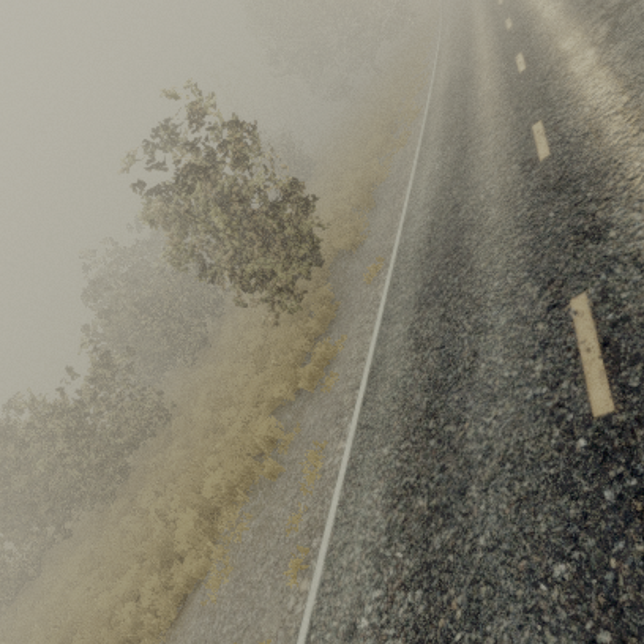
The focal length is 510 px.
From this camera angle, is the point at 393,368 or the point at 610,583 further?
the point at 393,368

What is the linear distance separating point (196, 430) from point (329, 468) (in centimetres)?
704

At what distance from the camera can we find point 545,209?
693cm

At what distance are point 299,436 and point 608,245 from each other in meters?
5.90

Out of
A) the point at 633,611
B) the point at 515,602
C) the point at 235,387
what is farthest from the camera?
the point at 235,387

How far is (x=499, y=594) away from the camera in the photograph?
414cm

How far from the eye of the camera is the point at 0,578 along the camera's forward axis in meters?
18.1

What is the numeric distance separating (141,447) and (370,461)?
46.5 feet

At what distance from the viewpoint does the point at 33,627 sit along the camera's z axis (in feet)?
47.1

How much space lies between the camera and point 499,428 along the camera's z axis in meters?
5.16

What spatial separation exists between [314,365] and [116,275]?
61.1 feet

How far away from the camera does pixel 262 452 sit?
33.7 feet

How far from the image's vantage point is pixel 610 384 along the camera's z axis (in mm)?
4453

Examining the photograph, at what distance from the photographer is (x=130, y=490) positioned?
637 inches

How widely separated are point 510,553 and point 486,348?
240cm

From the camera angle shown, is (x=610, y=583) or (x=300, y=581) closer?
(x=610, y=583)

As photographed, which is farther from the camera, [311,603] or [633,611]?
[311,603]

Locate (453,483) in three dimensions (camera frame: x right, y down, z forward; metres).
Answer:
(1.24, 1.52, 5.21)

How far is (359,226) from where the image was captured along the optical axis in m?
15.3

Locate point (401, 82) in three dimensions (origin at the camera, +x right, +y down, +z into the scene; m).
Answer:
(4.36, -13.31, 26.92)

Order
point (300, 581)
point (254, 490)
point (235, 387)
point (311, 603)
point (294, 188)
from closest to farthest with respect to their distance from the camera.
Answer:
point (311, 603), point (300, 581), point (254, 490), point (294, 188), point (235, 387)
